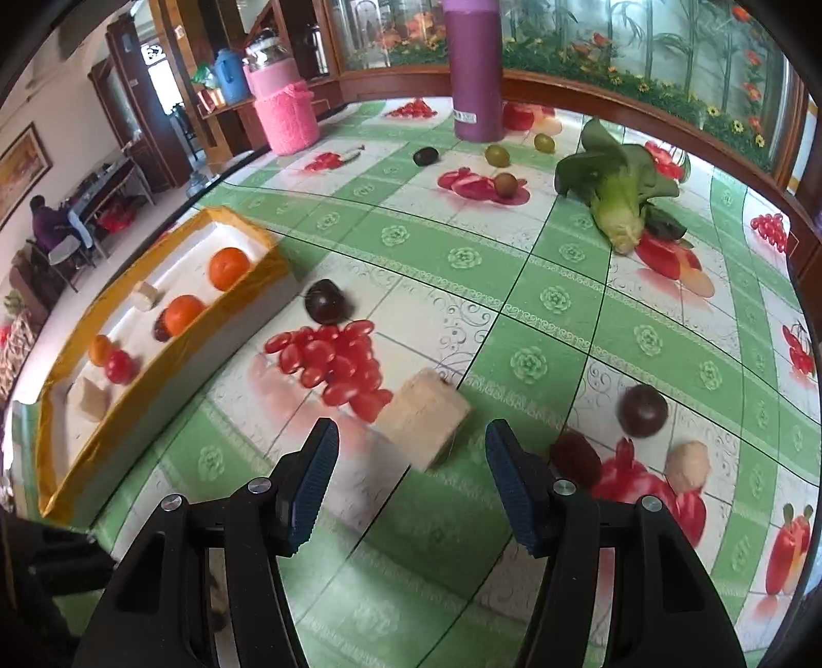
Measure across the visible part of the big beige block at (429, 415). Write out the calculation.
Actual span ≈ 3.5 cm
Edge pixels: (396, 449), (456, 389)
Span in the image = √((456 − 396)² + (449 − 389)²) = 85 px
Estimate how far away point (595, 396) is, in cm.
14.5
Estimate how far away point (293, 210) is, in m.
0.276
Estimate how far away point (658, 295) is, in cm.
17.4
